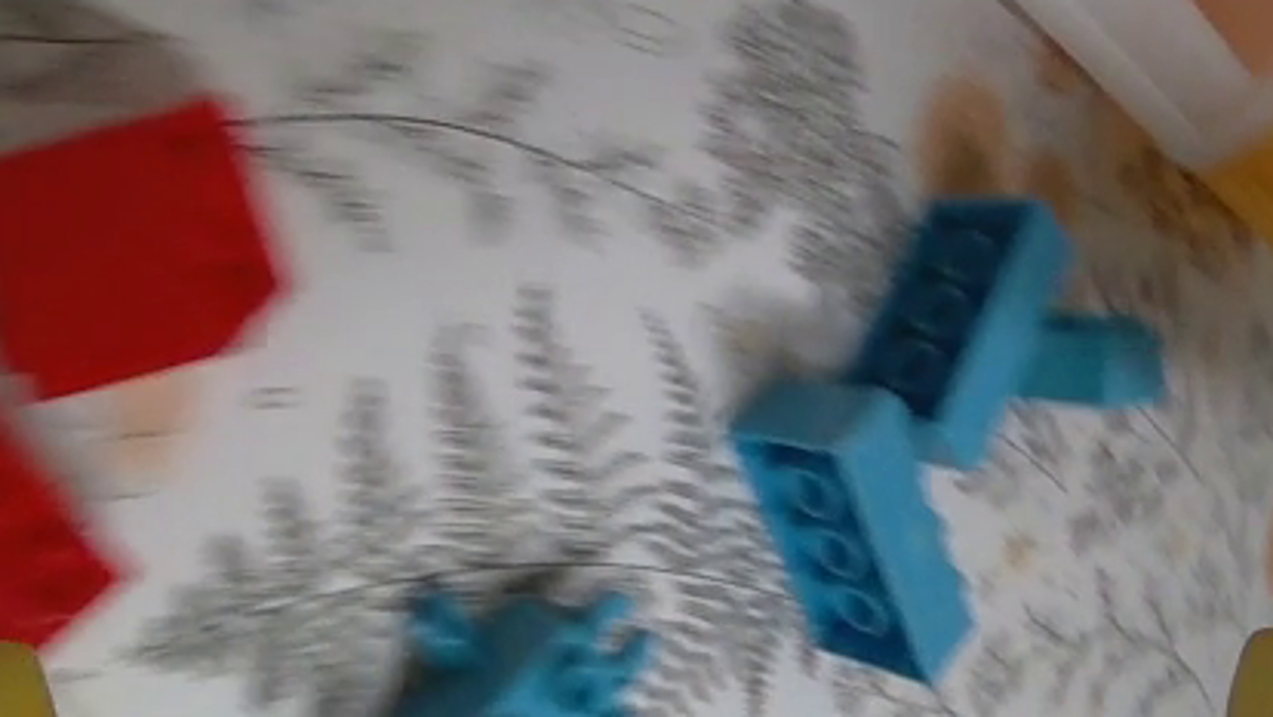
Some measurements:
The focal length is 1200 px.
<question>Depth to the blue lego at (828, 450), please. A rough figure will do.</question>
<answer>0.23 metres</answer>
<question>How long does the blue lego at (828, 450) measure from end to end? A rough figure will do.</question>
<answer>0.07 metres</answer>
